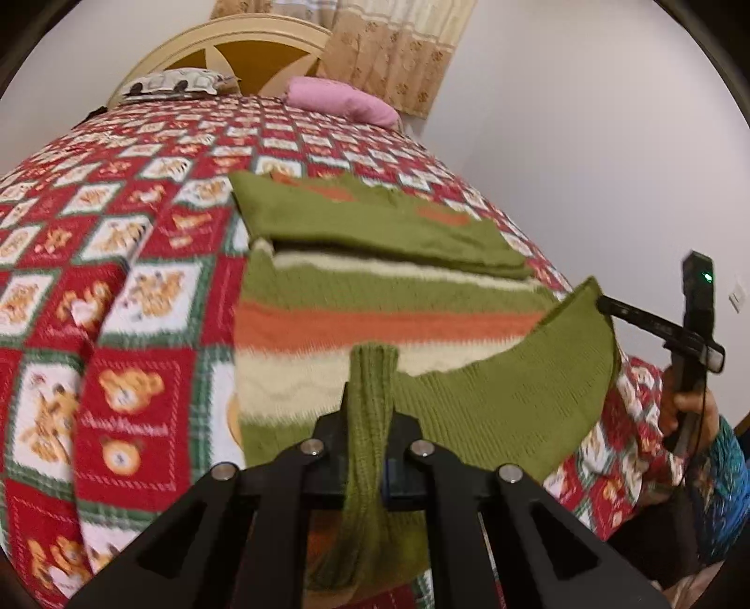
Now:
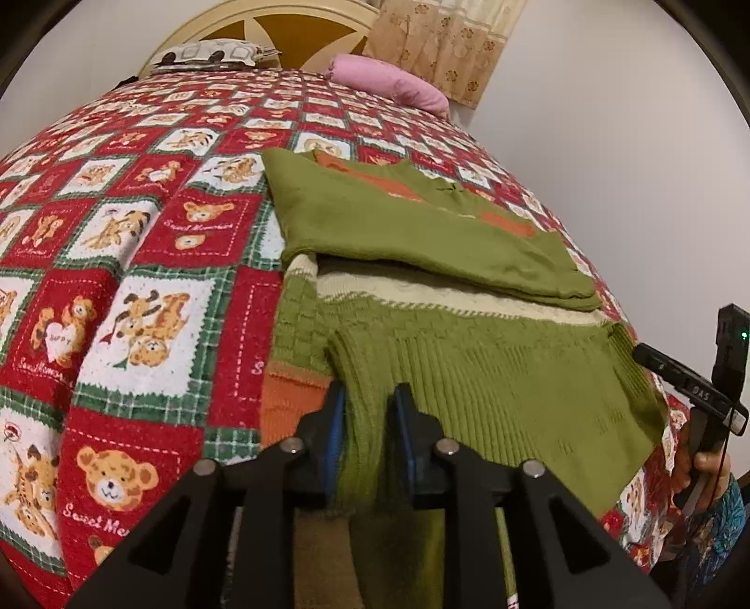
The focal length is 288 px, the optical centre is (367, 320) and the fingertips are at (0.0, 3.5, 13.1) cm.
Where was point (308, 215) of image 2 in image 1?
[266, 216]
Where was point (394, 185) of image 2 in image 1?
[336, 193]
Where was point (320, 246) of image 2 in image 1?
[274, 234]
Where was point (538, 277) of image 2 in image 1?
[463, 251]
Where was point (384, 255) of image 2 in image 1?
[324, 238]
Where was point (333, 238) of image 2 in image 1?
[285, 229]
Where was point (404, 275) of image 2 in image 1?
[339, 252]
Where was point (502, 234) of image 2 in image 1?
[431, 224]
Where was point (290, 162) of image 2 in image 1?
[252, 182]
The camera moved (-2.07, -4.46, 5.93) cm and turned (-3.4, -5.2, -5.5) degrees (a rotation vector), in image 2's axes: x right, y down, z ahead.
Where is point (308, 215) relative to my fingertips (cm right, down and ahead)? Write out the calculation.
Same point in image 1: (266, 216)
Lens distortion: too large to triangulate
Estimated depth ≈ 18.2 cm
Right of the camera ≈ -4.0 cm
Down from the camera ≈ -7.1 cm
Offset = (right, down, depth) - fingertips = (-4.0, -7.1, 18.2) - (0.0, 3.5, 13.1) = (-4.0, -10.6, 5.1) cm
Would closing now pinch that exact spot? no
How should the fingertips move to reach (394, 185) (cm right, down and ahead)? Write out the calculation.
Same point in image 1: (336, 193)
Lens distortion: too large to triangulate
Estimated depth ≈ 29.3 cm
Right of the camera ≈ 3.0 cm
Down from the camera ≈ -14.9 cm
Offset = (right, down, depth) - fingertips = (3.0, -14.9, 29.3) - (0.0, 3.5, 13.1) = (3.0, -18.4, 16.2) cm
Would closing now pinch that exact spot? no
